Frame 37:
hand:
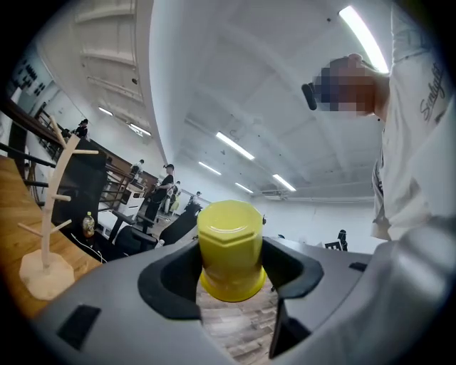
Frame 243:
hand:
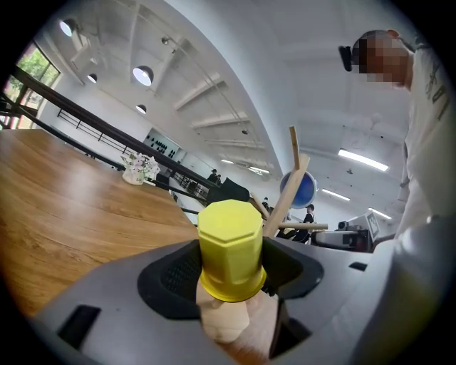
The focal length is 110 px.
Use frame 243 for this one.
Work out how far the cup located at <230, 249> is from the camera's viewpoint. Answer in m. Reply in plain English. The camera is 0.07 meters from the cup located at <230, 249>.
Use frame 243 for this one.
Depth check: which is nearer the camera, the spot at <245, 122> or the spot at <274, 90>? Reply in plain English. Should be the spot at <274, 90>.
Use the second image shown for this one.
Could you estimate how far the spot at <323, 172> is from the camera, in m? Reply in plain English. Somewhere near 3.75 meters.
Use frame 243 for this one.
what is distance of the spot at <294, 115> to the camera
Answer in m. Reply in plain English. The camera is 2.34 meters from the spot at <294, 115>.
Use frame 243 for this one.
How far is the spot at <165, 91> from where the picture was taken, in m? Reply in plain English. The spot at <165, 91> sits about 3.81 meters away.
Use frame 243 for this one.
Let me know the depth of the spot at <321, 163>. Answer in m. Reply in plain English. It's roughly 3.37 meters from the lens.
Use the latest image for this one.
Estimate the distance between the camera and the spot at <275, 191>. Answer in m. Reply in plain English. Maybe 5.81 meters.
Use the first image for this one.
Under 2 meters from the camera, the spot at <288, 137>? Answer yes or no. No.
